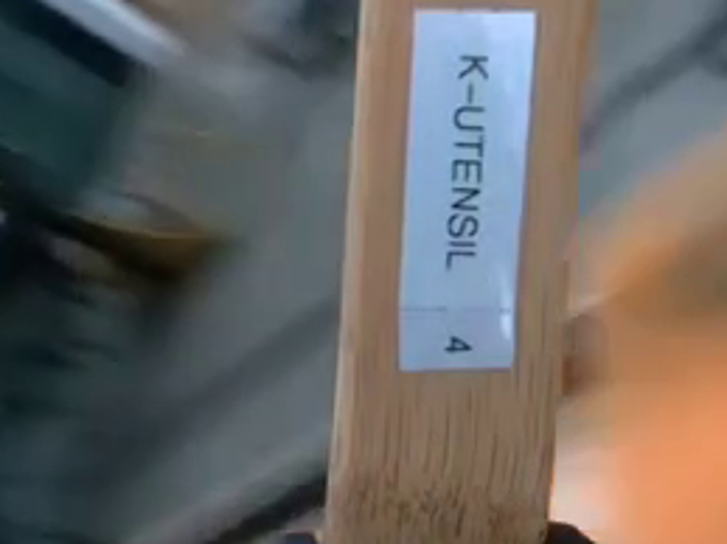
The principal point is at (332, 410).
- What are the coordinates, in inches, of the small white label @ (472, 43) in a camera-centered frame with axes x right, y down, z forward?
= (0.5, -1.4, 3.5)
